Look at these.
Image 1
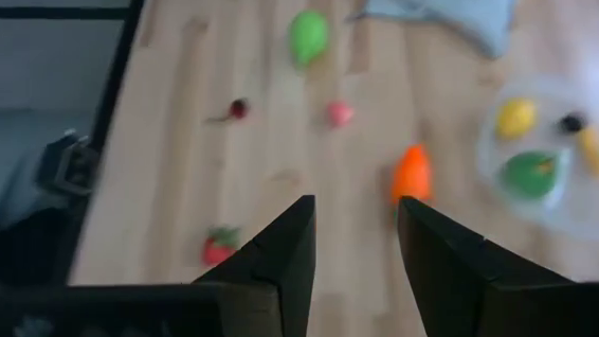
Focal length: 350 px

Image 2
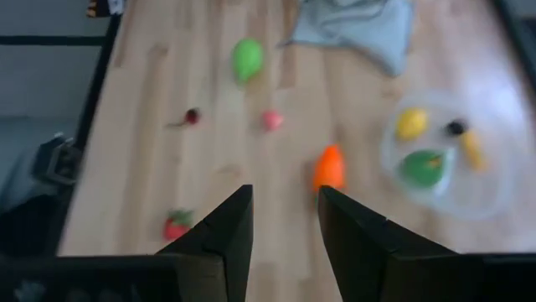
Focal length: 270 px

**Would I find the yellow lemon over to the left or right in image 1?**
right

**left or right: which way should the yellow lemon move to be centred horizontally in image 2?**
left

